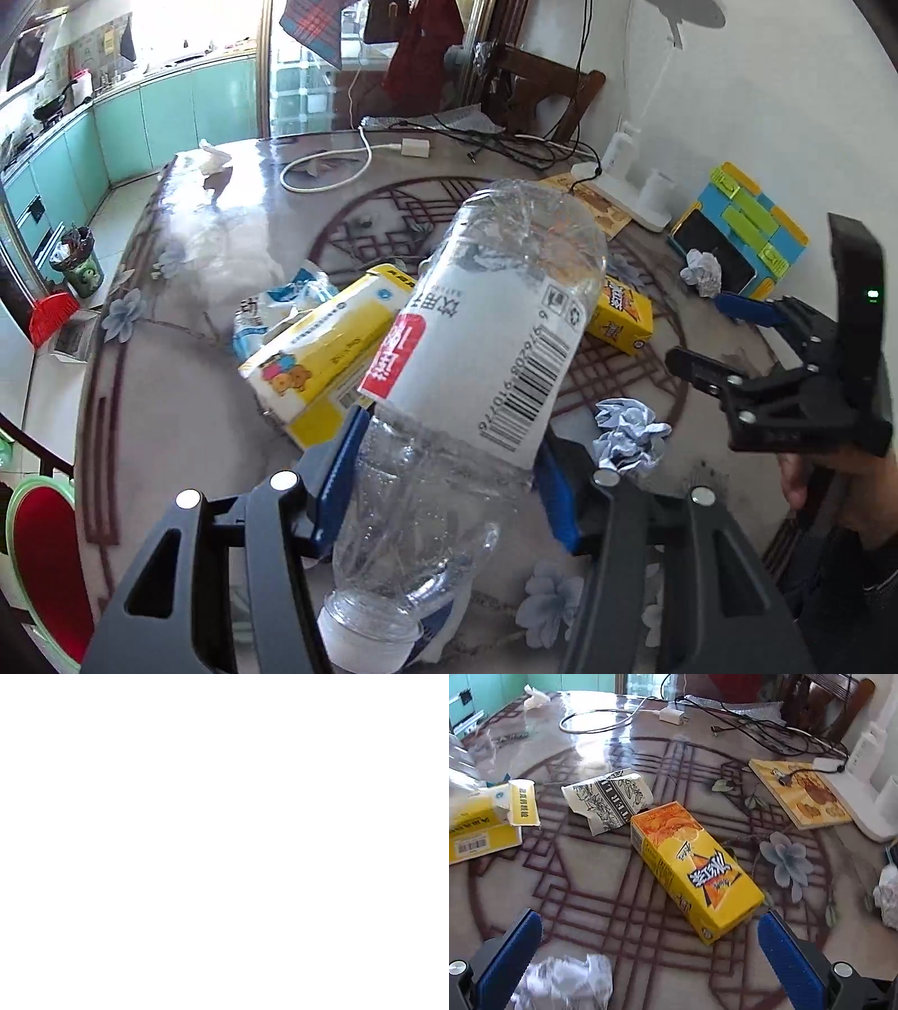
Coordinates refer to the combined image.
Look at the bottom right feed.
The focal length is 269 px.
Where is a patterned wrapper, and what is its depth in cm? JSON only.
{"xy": [610, 799], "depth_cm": 28.1}
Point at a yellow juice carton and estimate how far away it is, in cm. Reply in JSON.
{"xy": [693, 867], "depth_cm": 21.8}
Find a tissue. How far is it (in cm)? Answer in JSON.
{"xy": [536, 697], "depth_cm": 51.0}
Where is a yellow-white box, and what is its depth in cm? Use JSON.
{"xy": [484, 828], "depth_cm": 24.8}
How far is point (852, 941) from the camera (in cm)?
21.0
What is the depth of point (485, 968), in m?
0.07
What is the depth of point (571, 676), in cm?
226.6
